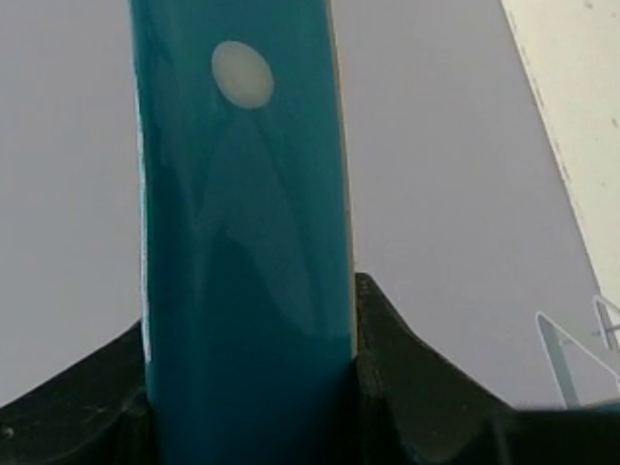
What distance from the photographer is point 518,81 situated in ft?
2.32

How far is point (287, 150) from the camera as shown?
3.88 inches

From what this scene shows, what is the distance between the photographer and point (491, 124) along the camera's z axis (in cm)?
71.2

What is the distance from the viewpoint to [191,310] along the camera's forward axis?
9.1cm

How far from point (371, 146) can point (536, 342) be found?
9.70 inches

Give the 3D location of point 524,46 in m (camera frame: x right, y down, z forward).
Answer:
(0.191, -0.166, 0.676)

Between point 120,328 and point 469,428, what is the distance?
2.151 ft

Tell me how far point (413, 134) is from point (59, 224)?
33.0 cm

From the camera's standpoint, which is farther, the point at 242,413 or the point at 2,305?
the point at 2,305

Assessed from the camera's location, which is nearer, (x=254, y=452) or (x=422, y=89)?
(x=254, y=452)

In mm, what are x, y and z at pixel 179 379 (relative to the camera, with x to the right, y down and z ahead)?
(-15, 17, 90)

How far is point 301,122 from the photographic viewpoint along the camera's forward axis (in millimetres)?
100

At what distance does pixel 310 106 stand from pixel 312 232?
1.7cm

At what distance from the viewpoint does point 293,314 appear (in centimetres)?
9.7

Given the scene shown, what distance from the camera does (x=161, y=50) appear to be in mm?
92

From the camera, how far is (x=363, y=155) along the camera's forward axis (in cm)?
71.3

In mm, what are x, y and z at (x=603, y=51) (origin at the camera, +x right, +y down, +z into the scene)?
(204, -126, 527)

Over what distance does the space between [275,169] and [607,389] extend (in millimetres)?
728

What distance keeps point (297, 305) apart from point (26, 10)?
631 mm

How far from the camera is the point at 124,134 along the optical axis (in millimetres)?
669

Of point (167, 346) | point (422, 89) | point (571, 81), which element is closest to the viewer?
point (167, 346)

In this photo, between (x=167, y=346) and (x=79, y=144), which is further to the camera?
(x=79, y=144)

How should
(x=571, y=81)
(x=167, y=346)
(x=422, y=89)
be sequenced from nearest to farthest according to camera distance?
1. (x=167, y=346)
2. (x=571, y=81)
3. (x=422, y=89)
